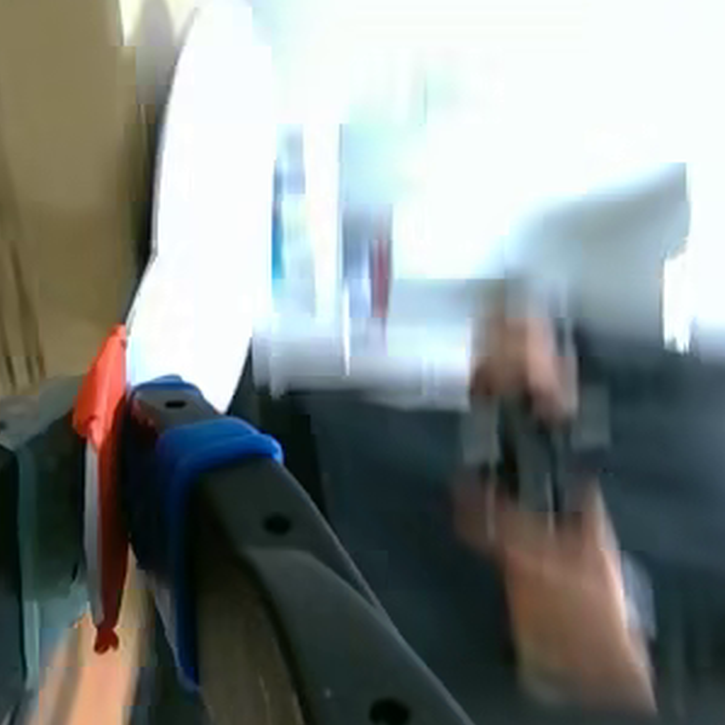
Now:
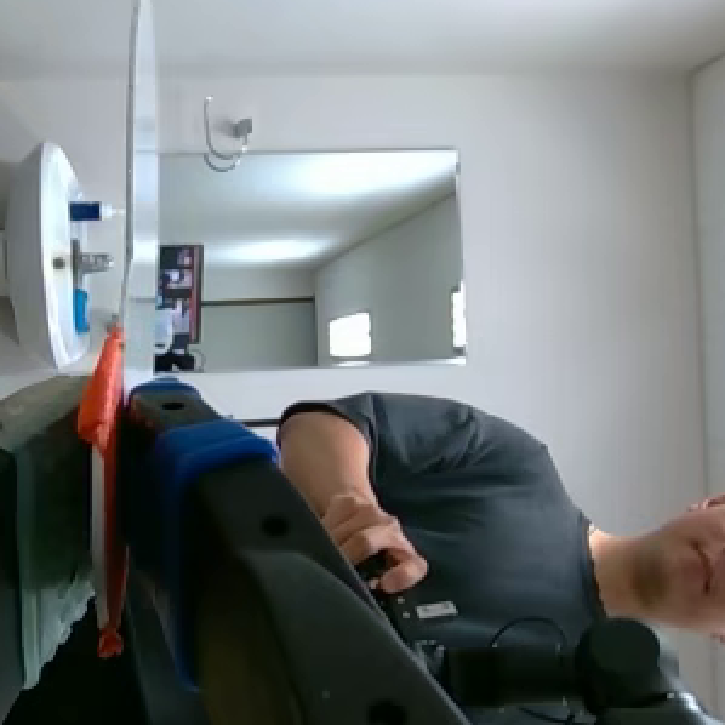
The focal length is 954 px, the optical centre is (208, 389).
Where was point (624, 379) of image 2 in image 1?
out of view
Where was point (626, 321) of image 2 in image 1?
out of view
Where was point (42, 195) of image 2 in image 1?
hidden
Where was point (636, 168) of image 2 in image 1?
out of view
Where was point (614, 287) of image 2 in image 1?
out of view
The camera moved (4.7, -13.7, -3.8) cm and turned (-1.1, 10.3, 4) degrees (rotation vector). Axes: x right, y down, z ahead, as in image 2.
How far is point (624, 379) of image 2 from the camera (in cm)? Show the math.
In image 1: out of view, so can't triangulate
Depth by eye ≈ 253.7 cm
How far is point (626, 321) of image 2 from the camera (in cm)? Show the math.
In image 1: out of view, so can't triangulate
Depth by eye ≈ 253.4 cm
